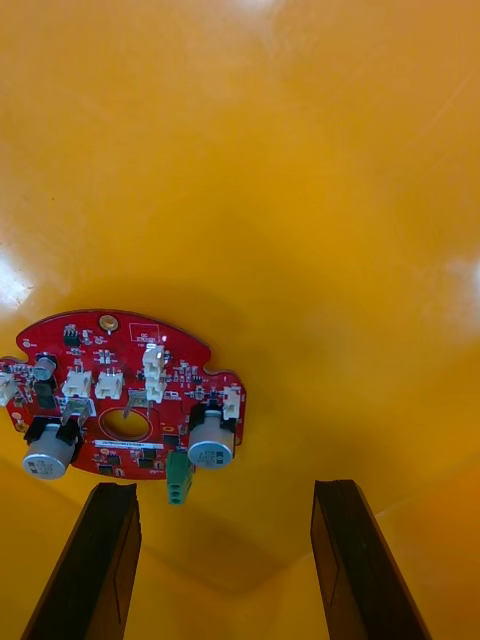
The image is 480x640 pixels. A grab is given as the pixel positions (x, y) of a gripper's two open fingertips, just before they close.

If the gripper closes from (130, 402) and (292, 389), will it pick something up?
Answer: No

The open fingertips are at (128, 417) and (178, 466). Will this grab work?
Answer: No

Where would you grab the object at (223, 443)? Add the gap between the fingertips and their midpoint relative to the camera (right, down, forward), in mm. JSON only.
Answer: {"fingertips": [[158, 417], [269, 420]], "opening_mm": 40, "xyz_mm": [-6, 39, 143]}

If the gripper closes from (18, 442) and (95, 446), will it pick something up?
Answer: Yes

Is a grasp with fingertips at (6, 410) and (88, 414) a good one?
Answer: No

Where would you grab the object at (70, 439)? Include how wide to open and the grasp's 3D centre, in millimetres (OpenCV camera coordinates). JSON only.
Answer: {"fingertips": [[6, 437], [105, 442]], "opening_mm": 38, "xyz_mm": [-68, 50, 151]}

